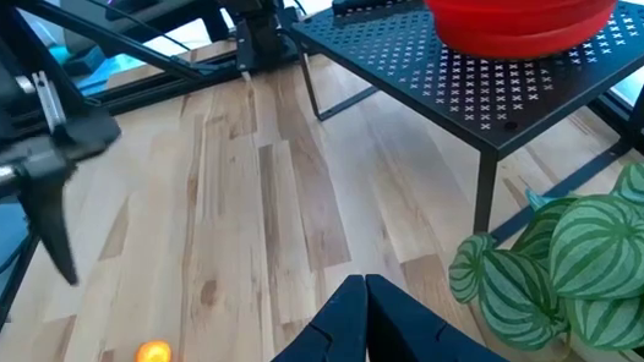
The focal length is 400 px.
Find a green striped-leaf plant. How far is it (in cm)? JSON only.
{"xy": [611, 250], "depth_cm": 21.2}
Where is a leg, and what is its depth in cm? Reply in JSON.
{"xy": [489, 158], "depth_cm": 28.3}
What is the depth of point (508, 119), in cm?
28.6
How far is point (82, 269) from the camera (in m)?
0.48
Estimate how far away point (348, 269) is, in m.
0.40
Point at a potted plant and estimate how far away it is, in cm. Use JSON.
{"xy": [587, 283], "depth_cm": 21.7}
